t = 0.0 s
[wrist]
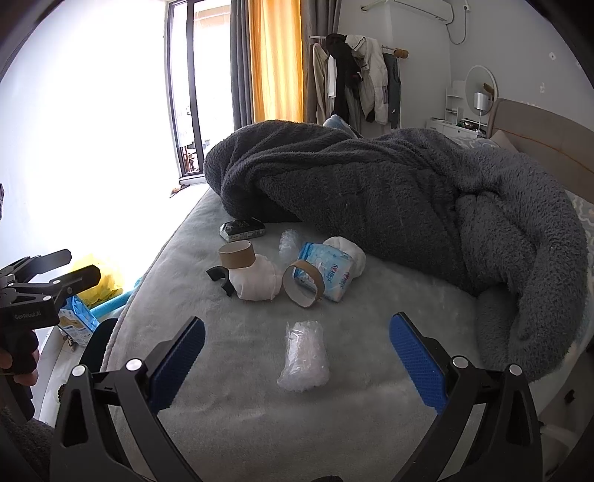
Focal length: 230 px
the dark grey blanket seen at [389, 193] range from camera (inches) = 13.1
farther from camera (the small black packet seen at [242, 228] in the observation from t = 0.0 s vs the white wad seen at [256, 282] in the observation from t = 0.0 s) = small black packet
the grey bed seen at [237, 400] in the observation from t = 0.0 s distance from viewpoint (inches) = 6.4
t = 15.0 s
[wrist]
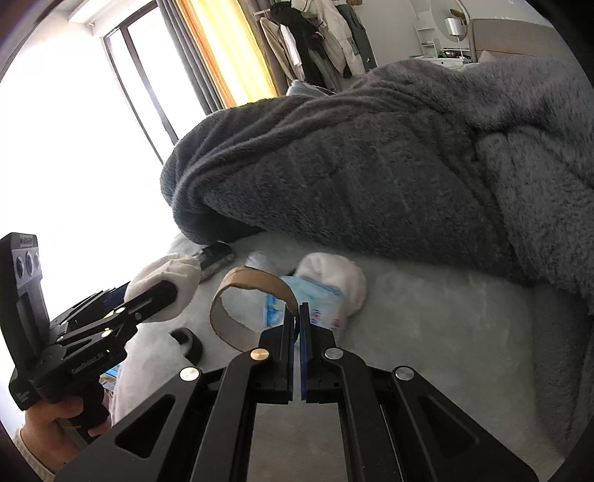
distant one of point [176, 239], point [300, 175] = point [176, 239]
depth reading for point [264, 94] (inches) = 60.8
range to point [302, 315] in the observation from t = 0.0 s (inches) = 9.9
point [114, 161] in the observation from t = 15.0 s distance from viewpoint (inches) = 50.5
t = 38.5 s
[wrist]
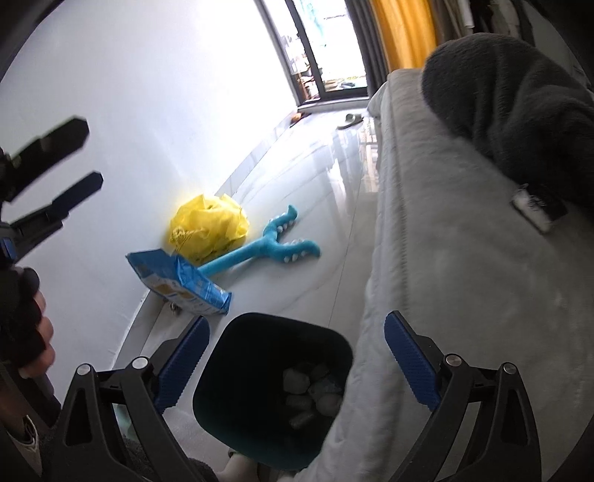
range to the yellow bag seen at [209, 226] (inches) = 33.7
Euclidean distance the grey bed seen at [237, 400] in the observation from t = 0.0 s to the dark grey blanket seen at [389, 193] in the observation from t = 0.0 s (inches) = 13.5
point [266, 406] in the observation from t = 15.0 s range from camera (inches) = 5.9
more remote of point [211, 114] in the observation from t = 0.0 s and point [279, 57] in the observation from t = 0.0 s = point [211, 114] in the observation from t = 0.0 s
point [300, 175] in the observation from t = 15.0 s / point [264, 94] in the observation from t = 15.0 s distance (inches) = 70.7
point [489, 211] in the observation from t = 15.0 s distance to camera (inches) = 6.1
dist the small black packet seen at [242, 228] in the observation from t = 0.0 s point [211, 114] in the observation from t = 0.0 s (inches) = 89.1
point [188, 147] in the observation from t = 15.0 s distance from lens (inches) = 13.2
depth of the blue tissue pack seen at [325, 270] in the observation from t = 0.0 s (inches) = 10.8
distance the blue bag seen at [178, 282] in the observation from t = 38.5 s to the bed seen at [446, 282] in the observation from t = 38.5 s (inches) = 23.6
